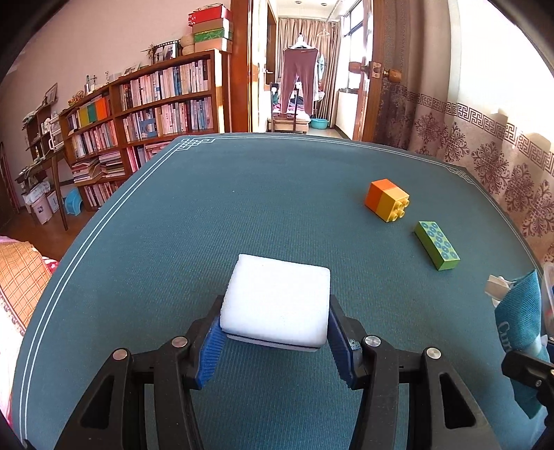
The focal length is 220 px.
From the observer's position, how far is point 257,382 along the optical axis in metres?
0.103

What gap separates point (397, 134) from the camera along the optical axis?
0.835 meters

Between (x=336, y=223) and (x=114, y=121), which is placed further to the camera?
(x=114, y=121)

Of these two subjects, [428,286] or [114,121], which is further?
[114,121]

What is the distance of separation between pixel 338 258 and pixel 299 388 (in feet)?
0.375

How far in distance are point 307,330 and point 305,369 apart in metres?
0.045

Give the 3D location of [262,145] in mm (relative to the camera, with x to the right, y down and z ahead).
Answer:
(-27, -152, 389)

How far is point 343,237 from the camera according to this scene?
0.666 feet

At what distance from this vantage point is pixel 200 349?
71 mm

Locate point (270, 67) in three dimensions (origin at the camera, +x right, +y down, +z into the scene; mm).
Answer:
(-94, -2285, 2500)

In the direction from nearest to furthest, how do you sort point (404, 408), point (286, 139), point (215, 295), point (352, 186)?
point (404, 408), point (215, 295), point (352, 186), point (286, 139)

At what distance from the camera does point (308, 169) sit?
31.5cm

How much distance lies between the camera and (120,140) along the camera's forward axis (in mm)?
1187

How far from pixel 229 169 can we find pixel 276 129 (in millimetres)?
3220

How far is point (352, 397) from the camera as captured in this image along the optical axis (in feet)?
0.305

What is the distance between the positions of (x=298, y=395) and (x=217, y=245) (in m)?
0.143

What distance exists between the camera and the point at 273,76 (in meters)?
2.503

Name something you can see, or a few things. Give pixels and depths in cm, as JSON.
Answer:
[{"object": "teal table", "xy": [241, 208], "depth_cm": 23.6}, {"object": "white sponge block", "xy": [276, 302], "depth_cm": 9.8}]
